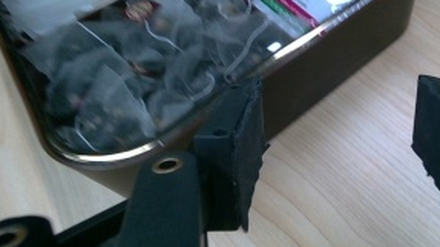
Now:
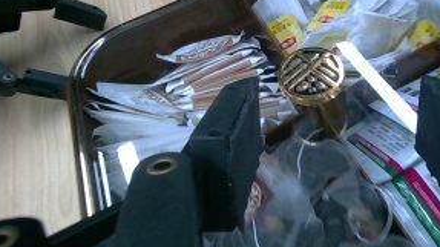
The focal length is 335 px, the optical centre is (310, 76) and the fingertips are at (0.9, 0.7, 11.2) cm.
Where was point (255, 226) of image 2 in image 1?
[147, 24]
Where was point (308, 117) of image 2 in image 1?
out of view
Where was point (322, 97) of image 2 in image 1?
out of view
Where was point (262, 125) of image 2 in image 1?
out of view
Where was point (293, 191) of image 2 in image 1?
[177, 3]
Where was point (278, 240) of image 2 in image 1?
[166, 31]
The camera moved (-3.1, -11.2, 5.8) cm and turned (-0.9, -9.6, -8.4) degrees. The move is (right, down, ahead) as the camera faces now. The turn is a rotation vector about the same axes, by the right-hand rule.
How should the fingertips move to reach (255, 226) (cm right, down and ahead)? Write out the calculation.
Match in image 1: (147, 24)
Lens distortion: small
With the camera's turn undone = (147, 24) rotated by (0.9, 9.6, 8.4) degrees = (220, 4)
Shift in y = 4 − 226 = -222 px
Pixels from centre = 4 − 76 = -72 px
Depth = (focal length × move down − pixels from centre × move ahead) ÷ shift = (335 × (-11.2) − (-72) × 5.8) ÷ (-222) = (-3752 − (-417.6)) ÷ (-222) = -3334.4 ÷ (-222) = 15.0 cm
Right of the camera = (x − centre x) × depth ÷ focal length = (255 − 310) × 15.0 ÷ 335 = -2.5 cm
Down from the camera = (y − centre y) × depth ÷ focal length = (226 − 76) × 15.0 ÷ 335 = 6.7 cm
Offset = (right, down, depth) − fingertips = (-2.5, 6.7, 15.0) − (0.9, 0.7, 11.2) = (-3.4, 6.0, 3.8) cm
Is that point where the fingertips would close? no
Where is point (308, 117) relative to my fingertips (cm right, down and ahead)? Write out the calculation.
Match in image 1: out of view, so can't triangulate
Depth by eye ≈ 18.7 cm
Right of the camera = (x − centre x) × depth ÷ focal length = (308 − 310) × 18.7 ÷ 335 = -0.1 cm
Down from the camera = (y − centre y) × depth ÷ focal length = (117 − 76) × 18.7 ÷ 335 = 2.3 cm
Offset = (right, down, depth) − fingertips = (-0.1, 2.3, 18.7) − (0.9, 0.7, 11.2) = (-1.0, 1.6, 7.5) cm
Is that point where the fingertips would close? no
